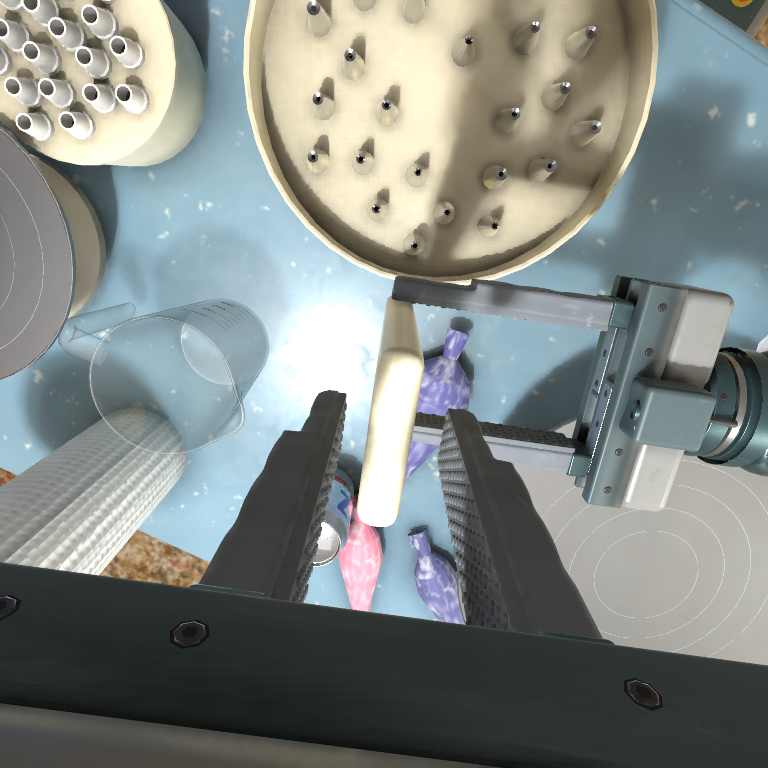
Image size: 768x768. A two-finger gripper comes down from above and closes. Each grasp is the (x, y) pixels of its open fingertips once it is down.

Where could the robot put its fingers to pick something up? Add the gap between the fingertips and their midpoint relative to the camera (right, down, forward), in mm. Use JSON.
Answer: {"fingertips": [[304, 123], [343, 95]], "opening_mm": 38, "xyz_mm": [-48, -218, 419]}

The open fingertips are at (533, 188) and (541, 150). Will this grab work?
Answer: Yes

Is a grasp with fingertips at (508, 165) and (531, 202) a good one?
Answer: No

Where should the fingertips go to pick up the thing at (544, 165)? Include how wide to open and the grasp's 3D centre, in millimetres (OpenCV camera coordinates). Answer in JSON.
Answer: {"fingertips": [[517, 167], [560, 171]], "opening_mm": 35, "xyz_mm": [126, -174, 429]}

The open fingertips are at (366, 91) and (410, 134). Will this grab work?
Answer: Yes

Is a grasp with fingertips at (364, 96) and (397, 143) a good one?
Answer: Yes

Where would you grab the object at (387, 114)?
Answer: [[372, 98], [401, 132]]

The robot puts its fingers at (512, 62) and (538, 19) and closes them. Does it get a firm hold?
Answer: Yes

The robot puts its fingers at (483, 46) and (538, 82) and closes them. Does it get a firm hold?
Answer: No

